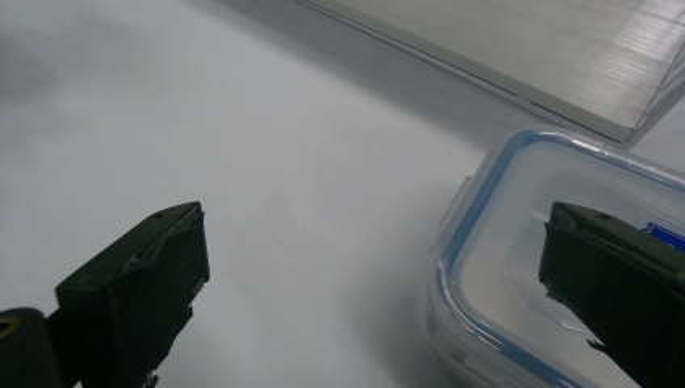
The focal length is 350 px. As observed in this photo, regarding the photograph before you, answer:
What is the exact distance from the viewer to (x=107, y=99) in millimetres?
232

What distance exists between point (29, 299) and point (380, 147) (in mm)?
185

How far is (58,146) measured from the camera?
20.9 cm

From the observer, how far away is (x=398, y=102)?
0.724 ft

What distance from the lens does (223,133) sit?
21.1 centimetres

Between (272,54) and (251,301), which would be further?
(272,54)

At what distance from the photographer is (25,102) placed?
0.232m

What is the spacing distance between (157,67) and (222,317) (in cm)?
19.1

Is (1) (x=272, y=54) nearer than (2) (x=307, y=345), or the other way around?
(2) (x=307, y=345)

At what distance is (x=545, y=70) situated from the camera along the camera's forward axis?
0.209 meters

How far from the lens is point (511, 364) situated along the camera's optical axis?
95 millimetres

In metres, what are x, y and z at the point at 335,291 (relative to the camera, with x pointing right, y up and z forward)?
(-0.003, -0.044, 0.157)

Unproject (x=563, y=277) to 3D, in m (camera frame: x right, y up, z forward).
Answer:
(0.051, -0.019, 0.080)

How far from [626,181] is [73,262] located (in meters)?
0.237

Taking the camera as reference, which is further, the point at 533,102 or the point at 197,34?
the point at 197,34

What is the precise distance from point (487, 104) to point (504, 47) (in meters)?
0.040

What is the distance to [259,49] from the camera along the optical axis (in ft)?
0.841

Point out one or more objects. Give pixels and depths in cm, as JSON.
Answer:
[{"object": "blue-rimmed lid", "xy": [491, 243], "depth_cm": 11.1}]
